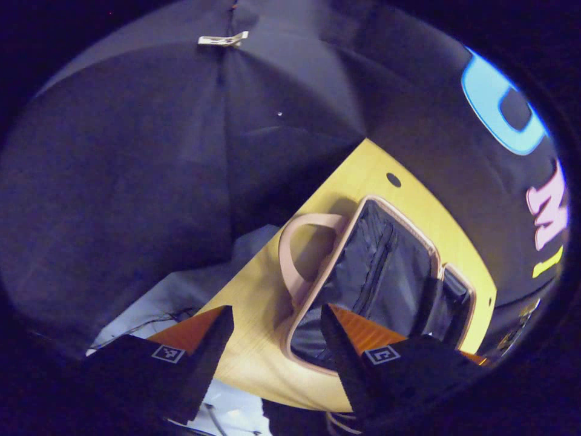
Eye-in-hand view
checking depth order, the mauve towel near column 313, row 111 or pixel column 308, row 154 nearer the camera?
No mauve towel in view.

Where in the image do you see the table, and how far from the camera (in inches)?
column 255, row 302, 8.6 inches

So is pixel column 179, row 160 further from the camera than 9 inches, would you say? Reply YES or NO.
YES.

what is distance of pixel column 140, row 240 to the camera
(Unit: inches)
16.6

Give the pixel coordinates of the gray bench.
No gray bench in view.

